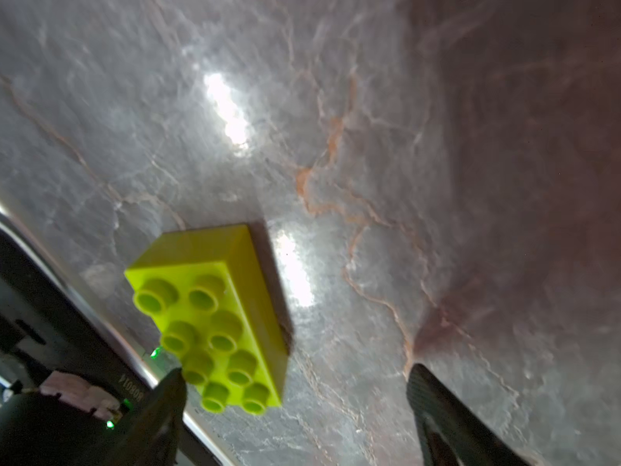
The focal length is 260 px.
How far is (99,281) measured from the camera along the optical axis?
10.2 cm

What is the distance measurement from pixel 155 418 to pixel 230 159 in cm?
6.8

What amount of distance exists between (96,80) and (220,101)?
3.3 cm

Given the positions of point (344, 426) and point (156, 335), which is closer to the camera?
point (156, 335)

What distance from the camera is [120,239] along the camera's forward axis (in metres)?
0.090

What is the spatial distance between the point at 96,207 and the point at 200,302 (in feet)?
0.161

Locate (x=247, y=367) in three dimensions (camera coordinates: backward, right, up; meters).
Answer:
(-0.081, -0.020, -0.039)

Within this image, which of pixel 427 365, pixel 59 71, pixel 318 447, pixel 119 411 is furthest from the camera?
pixel 318 447

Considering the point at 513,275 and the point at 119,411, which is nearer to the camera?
the point at 513,275

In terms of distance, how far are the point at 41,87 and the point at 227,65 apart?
0.173 feet

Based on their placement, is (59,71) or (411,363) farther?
(411,363)

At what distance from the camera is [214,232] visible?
81mm

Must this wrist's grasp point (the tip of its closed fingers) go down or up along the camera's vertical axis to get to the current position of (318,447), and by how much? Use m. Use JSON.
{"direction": "down", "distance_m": 0.065}

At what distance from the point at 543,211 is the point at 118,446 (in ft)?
0.388

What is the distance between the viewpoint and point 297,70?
60 millimetres

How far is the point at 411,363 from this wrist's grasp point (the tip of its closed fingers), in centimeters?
4.7

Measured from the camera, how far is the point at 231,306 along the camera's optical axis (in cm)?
7.3

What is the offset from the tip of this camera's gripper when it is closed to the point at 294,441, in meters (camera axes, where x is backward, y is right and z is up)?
(-0.058, -0.004, -0.063)

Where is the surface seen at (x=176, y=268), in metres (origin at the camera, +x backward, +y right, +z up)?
(-0.070, -0.037, -0.009)

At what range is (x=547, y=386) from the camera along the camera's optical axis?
10.6 cm

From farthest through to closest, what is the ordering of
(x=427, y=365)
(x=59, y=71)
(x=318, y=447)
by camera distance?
(x=318, y=447)
(x=427, y=365)
(x=59, y=71)

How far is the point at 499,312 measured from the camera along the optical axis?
9.0 centimetres

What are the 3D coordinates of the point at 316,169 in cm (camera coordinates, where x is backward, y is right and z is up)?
(-7.1, 0.1, 1.6)

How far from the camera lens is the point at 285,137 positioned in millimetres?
68

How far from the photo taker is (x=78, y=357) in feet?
0.375

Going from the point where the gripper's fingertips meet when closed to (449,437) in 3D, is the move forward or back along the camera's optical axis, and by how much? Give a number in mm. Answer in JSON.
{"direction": "back", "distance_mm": 26}
